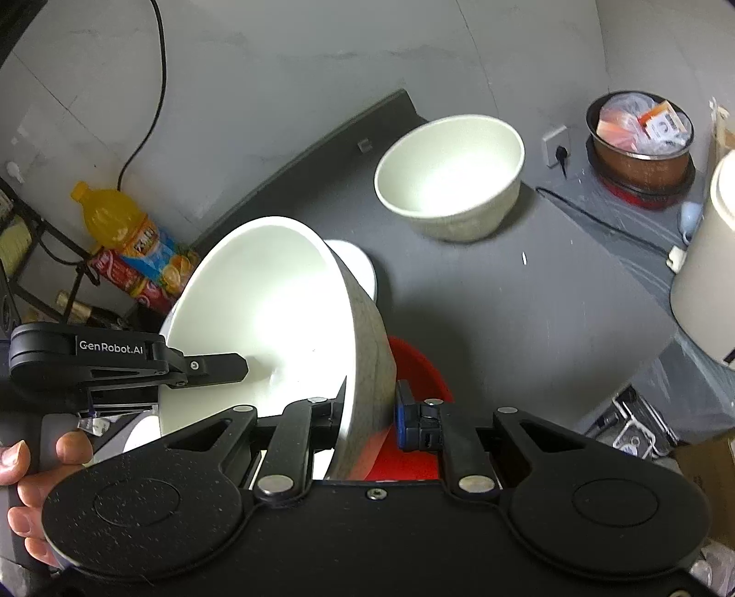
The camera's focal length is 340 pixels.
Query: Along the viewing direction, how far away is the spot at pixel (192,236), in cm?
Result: ~48.4 centimetres
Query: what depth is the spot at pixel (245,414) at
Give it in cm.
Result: ~8.3 centimetres
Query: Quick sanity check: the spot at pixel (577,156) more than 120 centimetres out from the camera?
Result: No
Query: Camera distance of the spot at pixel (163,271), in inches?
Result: ~16.1 inches
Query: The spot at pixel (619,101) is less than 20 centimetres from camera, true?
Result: No
